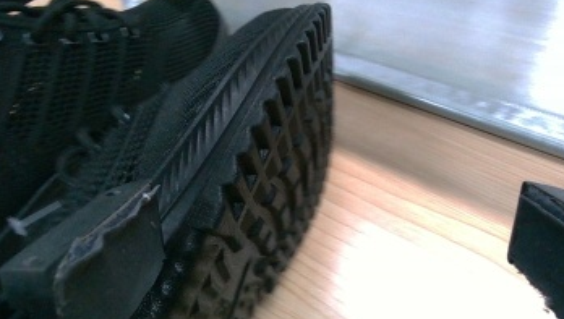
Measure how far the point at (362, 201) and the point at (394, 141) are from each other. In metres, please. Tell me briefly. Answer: roughly 0.049 metres
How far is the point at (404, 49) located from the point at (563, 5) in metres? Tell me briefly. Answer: Best guess: 0.135 metres.
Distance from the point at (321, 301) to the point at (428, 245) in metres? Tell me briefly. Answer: Around 0.062 metres.
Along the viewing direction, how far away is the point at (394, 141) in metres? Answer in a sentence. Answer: It's roughly 0.220 metres from the lens.
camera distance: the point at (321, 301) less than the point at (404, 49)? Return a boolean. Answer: True
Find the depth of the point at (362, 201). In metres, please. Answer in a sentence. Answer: The point at (362, 201) sits about 0.198 metres away.
